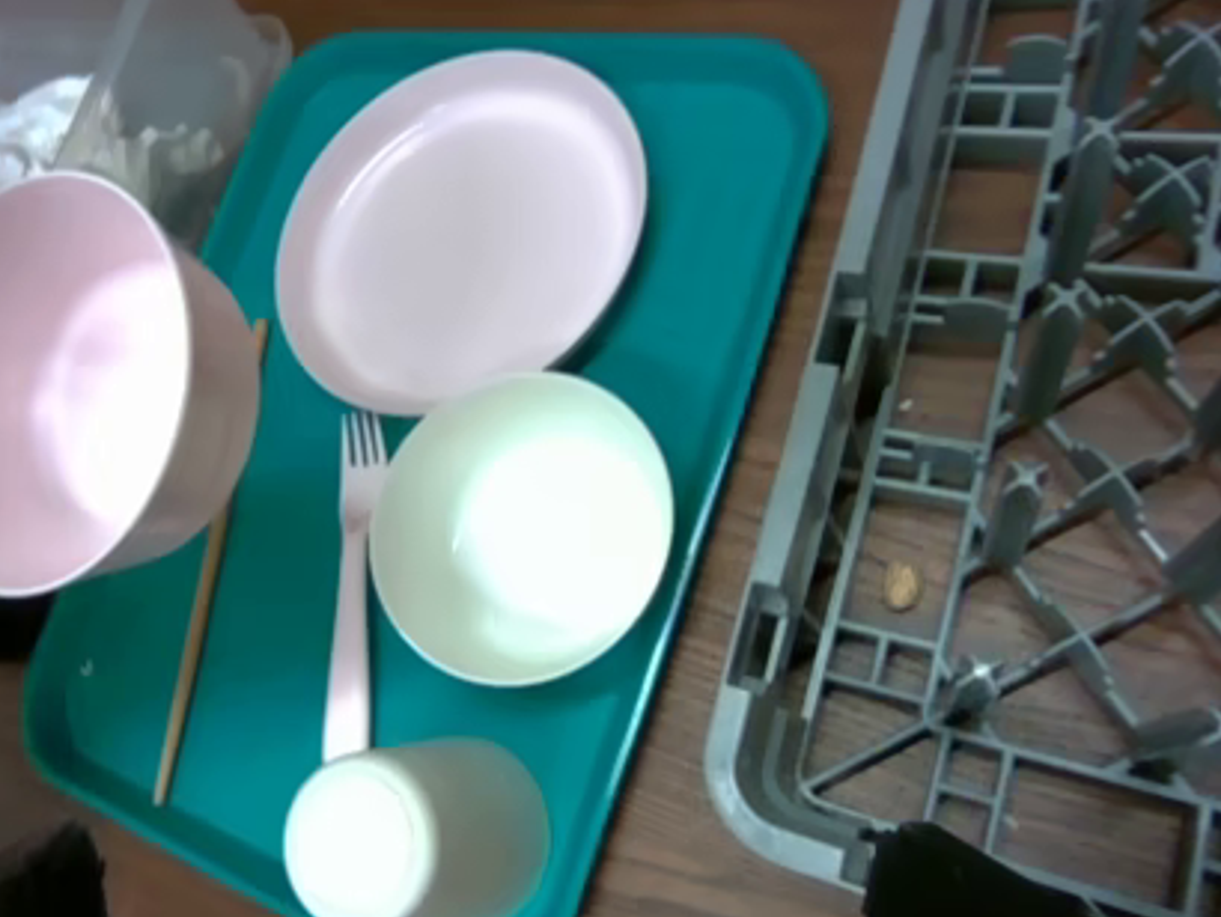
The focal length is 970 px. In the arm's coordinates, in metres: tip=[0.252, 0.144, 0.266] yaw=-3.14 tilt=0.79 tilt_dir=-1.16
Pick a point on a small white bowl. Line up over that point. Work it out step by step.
Small white bowl: pixel (525, 510)
Where the gripper would land: (740, 827)
Gap right in the image ≈ -0.096 m
Gap up in the image ≈ 0.123 m
Image right, in the arm's axes = (cos(yaw), sin(yaw)) = (cos(-3.14), sin(-3.14)) = (-1.000, -0.002)
Image up, in the arm's axes = (-sin(yaw), cos(yaw)) = (0.002, -1.000)
Move = gap right × image right + gap up × image up = -0.096 × (-1.000, -0.002) + 0.123 × (0.002, -1.000) = (0.096, -0.123) m
New position = tip + move = (0.252, 0.144) + (0.096, -0.123) = (0.348, 0.021) m
Length of the move = √(0.096² + (-0.123)²) = 0.156 m
Lined up to begin with (within 0.02 m)? 0.156 ≥ 0.02, so no
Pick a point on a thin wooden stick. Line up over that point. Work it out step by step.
Thin wooden stick: pixel (159, 793)
Where the gripper would land: (740, 827)
Gap right in the image ≈ -0.276 m
Gap up in the image ≈ 0.007 m
Image right, in the arm's axes = (cos(yaw), sin(yaw)) = (cos(-3.14), sin(-3.14)) = (-1.000, -0.002)
Image up, in the arm's axes = (-sin(yaw), cos(yaw)) = (0.002, -1.000)
Move = gap right × image right + gap up × image up = -0.276 × (-1.000, -0.002) + 0.007 × (0.002, -1.000) = (0.276, -0.006) m
New position = tip + move = (0.252, 0.144) + (0.276, -0.006) = (0.528, 0.138) m
Length of the move = √(0.276² + (-0.006)²) = 0.276 m
Lined up to begin with (within 0.02 m)? 0.276 ≥ 0.02, so no
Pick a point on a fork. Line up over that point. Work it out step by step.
Fork: pixel (352, 611)
Where the gripper would land: (740, 827)
Gap right in the image ≈ -0.175 m
Gap up in the image ≈ 0.084 m
Image right, in the arm's axes = (cos(yaw), sin(yaw)) = (cos(-3.14), sin(-3.14)) = (-1.000, -0.002)
Image up, in the arm's axes = (-sin(yaw), cos(yaw)) = (0.002, -1.000)
Move = gap right × image right + gap up × image up = -0.175 × (-1.000, -0.002) + 0.084 × (0.002, -1.000) = (0.175, -0.084) m
New position = tip + move = (0.252, 0.144) + (0.175, -0.084) = (0.427, 0.060) m
Length of the move = √(0.175² + (-0.084)²) = 0.194 m
Lined up to begin with (within 0.02 m)? 0.194 ≥ 0.02, so no
